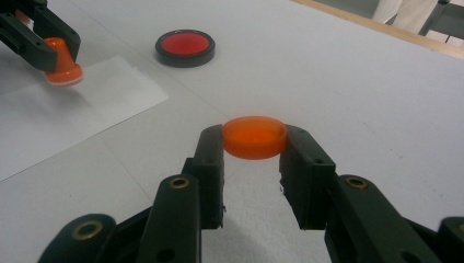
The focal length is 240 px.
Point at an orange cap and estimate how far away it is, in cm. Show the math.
Pixel: (67, 76)
Edges: (62, 39), (64, 85)
Size in the image = sqrt((64 - 62)^2 + (85 - 39)^2) = 46 px
Actual size: about 3.5 cm
Depth = focal length * actual size / size in the image = 240 * 3.5 / 46 = 18.3 cm
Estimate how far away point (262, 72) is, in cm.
26.2
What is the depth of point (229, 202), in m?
0.157
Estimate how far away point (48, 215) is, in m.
0.145
